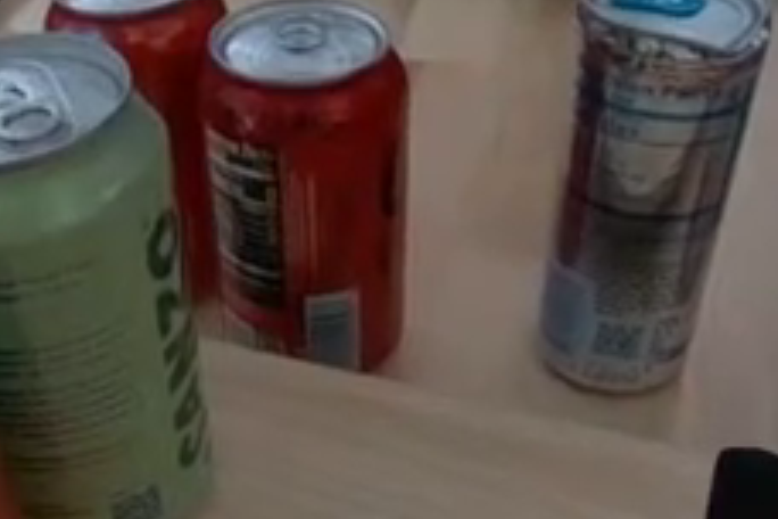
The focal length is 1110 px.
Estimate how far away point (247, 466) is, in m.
0.311
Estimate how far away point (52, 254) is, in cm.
21.8
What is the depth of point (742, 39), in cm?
29.2
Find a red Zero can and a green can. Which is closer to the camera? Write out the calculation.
Red Zero can: pixel (301, 90), depth ≈ 31.5 cm
Green can: pixel (15, 186), depth ≈ 21.3 cm
Comparison: 21.3 < 31.5
Closer: green can
